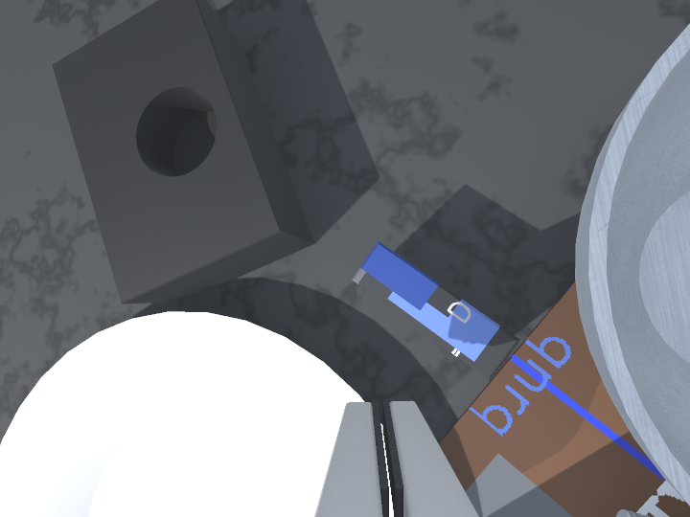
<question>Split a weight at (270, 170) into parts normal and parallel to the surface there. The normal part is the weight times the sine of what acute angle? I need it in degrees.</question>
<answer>~0 deg</answer>
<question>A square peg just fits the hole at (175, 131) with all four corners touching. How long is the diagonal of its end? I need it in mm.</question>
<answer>~33 mm</answer>
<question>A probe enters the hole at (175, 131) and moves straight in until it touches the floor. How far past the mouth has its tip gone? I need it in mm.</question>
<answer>~22 mm</answer>
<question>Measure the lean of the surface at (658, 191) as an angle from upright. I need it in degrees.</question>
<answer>~39 deg</answer>
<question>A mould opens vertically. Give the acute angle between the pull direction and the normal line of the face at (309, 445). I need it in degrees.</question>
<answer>~22 deg</answer>
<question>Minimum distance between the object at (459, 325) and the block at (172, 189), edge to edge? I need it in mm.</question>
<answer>~29 mm</answer>
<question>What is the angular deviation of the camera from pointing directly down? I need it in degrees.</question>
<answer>~15 deg</answer>
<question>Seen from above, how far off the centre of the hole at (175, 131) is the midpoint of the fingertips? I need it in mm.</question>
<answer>~118 mm</answer>
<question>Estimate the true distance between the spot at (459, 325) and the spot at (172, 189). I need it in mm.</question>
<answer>~109 mm</answer>
